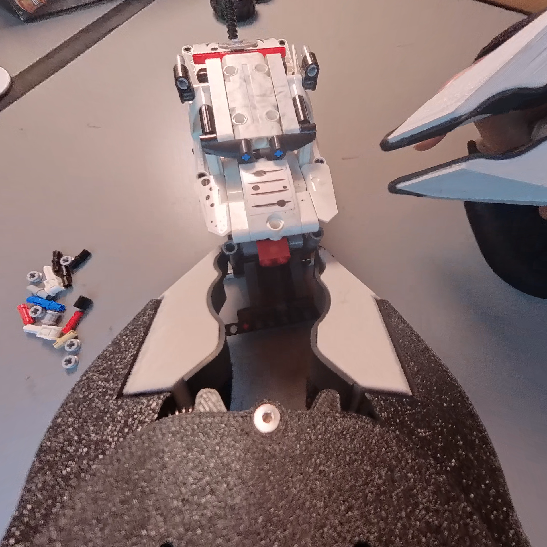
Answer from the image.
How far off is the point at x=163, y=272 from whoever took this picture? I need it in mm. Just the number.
171
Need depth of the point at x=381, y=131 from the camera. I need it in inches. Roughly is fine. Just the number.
9
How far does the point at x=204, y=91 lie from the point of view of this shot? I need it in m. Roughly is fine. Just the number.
0.12
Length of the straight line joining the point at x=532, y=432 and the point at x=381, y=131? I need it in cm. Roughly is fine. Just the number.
27
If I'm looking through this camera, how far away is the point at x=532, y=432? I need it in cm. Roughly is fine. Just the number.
15
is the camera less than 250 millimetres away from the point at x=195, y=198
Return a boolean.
true
